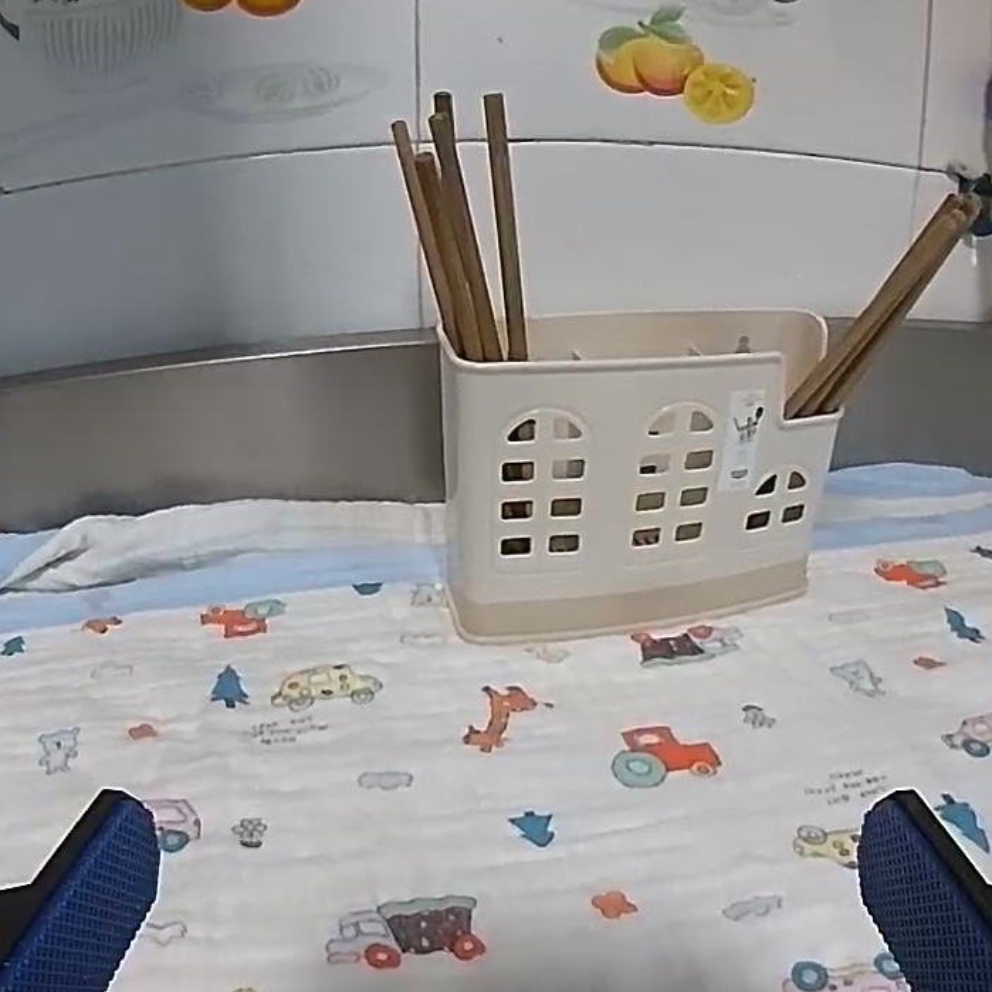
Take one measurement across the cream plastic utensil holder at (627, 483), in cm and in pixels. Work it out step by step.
Real span ≈ 15.6 cm
Edge pixels: (638, 314), (646, 628)
Span in pixels = √((646 - 638)² + (628 - 314)²) = 314 px
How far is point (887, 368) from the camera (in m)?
0.544
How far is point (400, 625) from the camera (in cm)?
43.6
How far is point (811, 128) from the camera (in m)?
0.476
